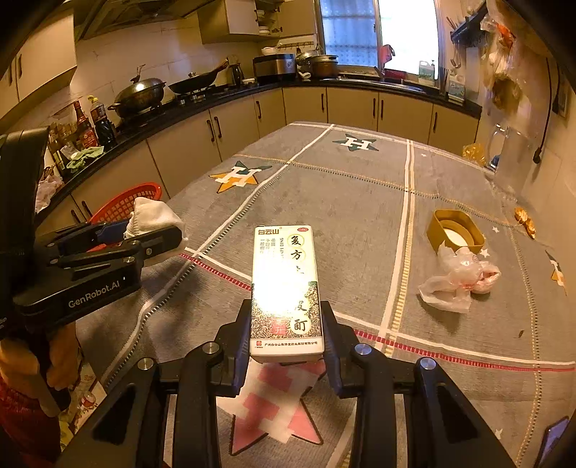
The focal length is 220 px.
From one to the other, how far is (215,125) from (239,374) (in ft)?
4.030

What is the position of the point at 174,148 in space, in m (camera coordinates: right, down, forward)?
(-0.504, -0.462, 0.857)

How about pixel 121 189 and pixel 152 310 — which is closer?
pixel 152 310

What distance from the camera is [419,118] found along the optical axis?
1.033 m

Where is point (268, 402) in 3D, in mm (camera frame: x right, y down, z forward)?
(-11, 110, 130)

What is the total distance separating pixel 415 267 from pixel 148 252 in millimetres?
242

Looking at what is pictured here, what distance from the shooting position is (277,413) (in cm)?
12.4

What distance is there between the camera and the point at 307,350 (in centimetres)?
8.9

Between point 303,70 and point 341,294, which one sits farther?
point 303,70

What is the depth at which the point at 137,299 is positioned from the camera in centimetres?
19.7

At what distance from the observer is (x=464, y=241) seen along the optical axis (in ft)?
0.691

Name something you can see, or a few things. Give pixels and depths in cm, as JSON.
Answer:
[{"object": "printed medicine box", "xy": [284, 288], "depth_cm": 10.9}]

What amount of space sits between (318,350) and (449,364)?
14.0cm

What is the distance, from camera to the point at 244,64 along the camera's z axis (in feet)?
4.716

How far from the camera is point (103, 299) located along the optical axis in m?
0.086

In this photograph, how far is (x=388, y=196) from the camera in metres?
0.285

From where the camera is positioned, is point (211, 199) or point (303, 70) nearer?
point (211, 199)

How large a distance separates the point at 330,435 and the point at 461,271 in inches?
6.33
